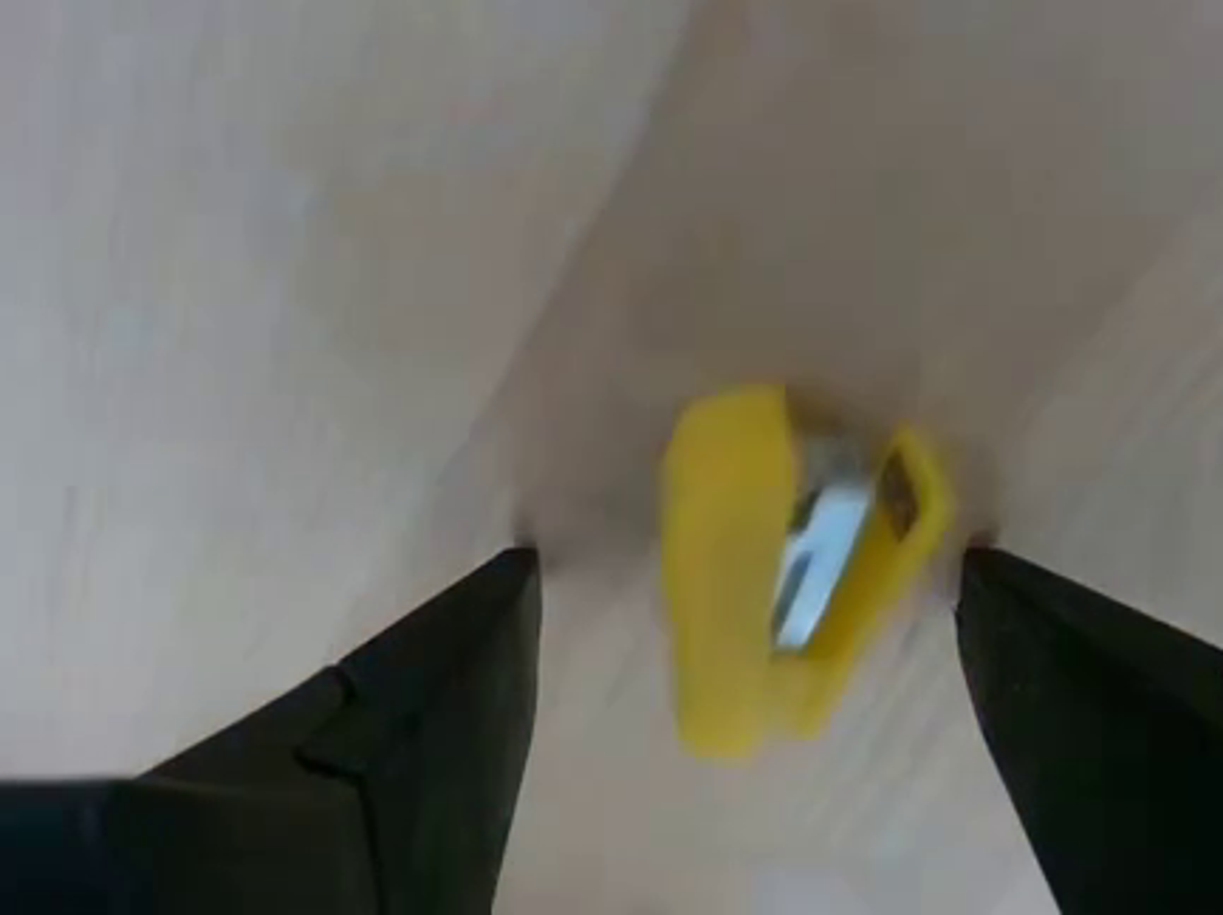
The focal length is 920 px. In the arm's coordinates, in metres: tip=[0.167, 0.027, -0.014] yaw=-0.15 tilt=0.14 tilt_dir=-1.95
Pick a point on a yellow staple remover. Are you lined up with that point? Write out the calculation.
Yellow staple remover: pixel (789, 563)
Going straight down, the gripper lands at: (741, 576)
Offset right in the image ≈ 0.004 m
Offset up in the image ≈ 0.010 m
Image right, in the arm's axes = (cos(yaw), sin(yaw)) = (cos(-0.15), sin(-0.15)) = (0.989, -0.149)
Image up, in the arm's axes = (-sin(yaw), cos(yaw)) = (0.149, 0.989)
Move = offset right × image right + offset up × image up = 0.004 × (0.989, -0.149) + 0.010 × (0.149, 0.989) = (0.005, 0.009) m
Goal = tip + move = (0.167, 0.027) + (0.005, 0.009) = (0.172, 0.036) m
Distance to move = √(0.005² + 0.009²) = 0.010 m
Lined up (within 0.02 m)? 0.010 < 0.02, so yes
